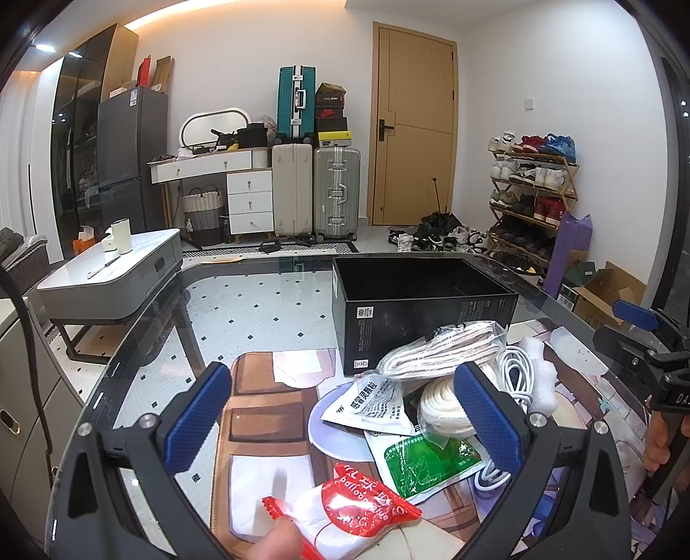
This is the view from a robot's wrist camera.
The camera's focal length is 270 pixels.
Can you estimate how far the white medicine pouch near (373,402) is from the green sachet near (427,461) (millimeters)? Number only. 65
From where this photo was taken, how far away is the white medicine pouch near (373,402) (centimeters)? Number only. 19.1
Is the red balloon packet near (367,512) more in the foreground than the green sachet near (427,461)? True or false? True.
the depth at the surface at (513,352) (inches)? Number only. 7.6
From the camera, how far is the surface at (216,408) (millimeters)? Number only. 86
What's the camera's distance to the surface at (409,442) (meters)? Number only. 0.150
